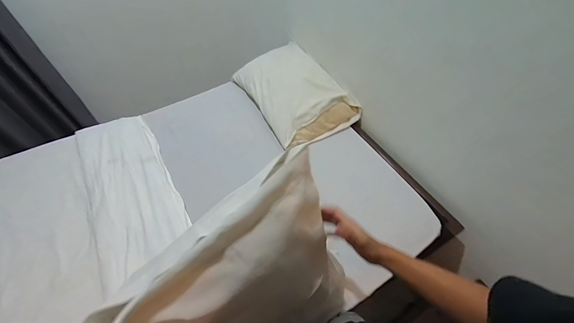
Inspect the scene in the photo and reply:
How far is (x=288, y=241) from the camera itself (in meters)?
0.488

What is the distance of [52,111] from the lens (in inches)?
55.54

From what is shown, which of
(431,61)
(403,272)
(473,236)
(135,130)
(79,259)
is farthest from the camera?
(135,130)

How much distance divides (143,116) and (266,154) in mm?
651

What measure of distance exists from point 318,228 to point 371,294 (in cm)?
43.9

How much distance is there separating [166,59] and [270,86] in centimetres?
70.6

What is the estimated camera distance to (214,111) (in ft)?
4.686

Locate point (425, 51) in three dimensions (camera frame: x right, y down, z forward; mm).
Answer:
(367, -291, 695)

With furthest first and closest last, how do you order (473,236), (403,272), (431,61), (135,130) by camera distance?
(135,130), (473,236), (431,61), (403,272)

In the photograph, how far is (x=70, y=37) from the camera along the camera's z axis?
52.43 inches

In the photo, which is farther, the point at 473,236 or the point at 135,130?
the point at 135,130

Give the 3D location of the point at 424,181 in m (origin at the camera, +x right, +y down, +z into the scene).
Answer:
(0.577, 0.085, 1.096)

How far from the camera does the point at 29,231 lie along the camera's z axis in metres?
0.963

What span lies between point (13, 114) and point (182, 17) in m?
1.015

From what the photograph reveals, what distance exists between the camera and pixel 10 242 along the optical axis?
0.942 metres

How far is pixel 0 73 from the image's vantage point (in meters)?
1.231

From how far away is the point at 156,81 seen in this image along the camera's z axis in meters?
1.557

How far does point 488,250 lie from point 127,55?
191.9cm

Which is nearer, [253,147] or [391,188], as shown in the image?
[391,188]

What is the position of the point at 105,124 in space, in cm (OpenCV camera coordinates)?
(-81.7, -16.8, 117.8)

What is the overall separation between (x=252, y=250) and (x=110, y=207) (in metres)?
0.786

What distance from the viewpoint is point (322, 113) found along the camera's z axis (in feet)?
3.775

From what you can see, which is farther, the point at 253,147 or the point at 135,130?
the point at 253,147
